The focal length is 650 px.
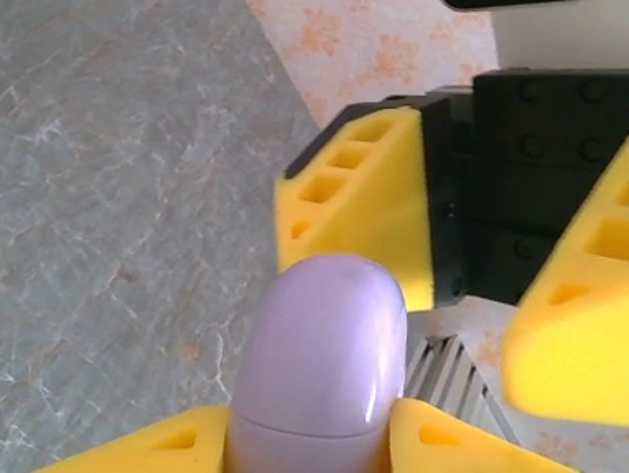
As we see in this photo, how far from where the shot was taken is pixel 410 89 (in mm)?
709

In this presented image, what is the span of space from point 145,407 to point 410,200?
261 millimetres

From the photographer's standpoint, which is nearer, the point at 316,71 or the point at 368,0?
the point at 368,0

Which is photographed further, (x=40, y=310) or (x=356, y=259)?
(x=40, y=310)

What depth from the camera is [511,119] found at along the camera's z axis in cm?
17.3

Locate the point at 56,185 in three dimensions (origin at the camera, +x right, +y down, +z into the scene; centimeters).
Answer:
(-15.3, -3.0, 37.9)

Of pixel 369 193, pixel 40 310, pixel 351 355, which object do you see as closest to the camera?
pixel 351 355

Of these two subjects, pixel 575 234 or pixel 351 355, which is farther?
pixel 575 234

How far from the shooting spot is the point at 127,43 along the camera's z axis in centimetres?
48.4

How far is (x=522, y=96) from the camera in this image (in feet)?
0.553

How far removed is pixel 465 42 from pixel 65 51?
16.35 inches

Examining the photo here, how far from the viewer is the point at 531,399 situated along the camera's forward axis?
106 mm

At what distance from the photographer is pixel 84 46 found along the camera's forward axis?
0.444 metres

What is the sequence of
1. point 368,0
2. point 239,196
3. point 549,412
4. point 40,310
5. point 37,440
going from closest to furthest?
point 549,412 → point 37,440 → point 40,310 → point 239,196 → point 368,0

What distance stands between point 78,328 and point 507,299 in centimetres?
24.9

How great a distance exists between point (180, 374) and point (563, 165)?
0.971 ft

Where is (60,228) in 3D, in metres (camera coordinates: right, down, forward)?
(-0.147, -0.005, 0.369)

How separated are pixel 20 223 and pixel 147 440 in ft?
1.007

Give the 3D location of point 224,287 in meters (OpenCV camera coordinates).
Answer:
(-0.065, 0.036, 0.471)

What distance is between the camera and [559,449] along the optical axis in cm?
78.1

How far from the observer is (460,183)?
0.188 meters

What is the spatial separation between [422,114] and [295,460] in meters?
0.113

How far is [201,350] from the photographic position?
0.427m
